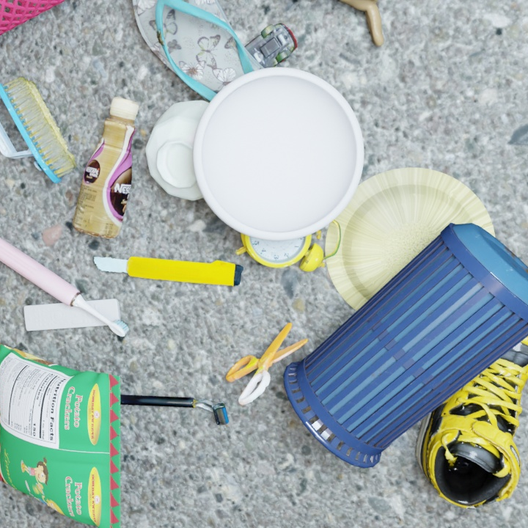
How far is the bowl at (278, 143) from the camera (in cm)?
71.6
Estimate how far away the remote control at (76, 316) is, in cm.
87.6
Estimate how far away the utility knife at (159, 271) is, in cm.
83.6
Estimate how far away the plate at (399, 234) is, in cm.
75.6
